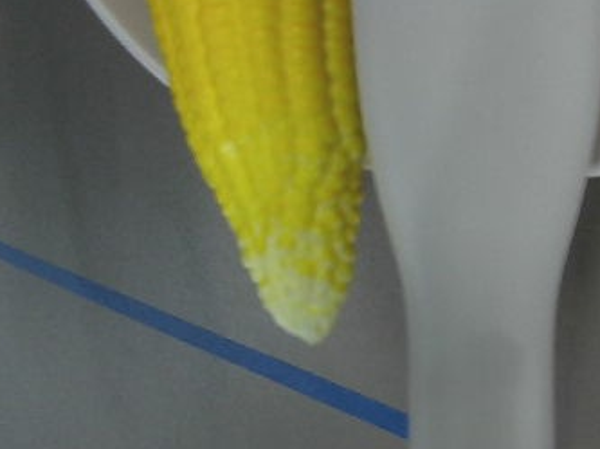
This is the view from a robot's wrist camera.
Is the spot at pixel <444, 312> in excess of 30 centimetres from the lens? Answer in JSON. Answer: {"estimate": false}
